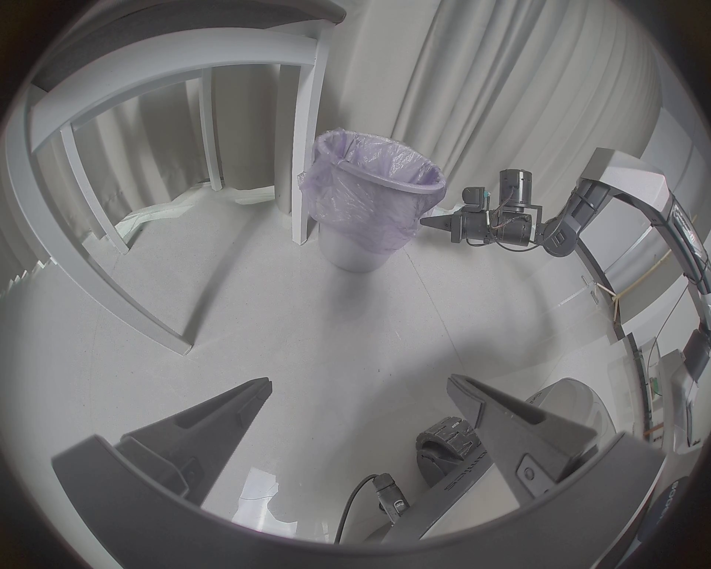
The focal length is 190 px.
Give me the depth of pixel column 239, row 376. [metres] ~0.265 m
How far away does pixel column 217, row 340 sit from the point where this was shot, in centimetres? ~28.4 cm
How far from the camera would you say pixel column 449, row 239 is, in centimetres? ~61.9 cm
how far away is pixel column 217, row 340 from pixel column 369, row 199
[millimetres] ~339 mm
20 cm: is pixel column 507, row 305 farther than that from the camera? Yes
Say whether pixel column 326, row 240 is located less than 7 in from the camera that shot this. No
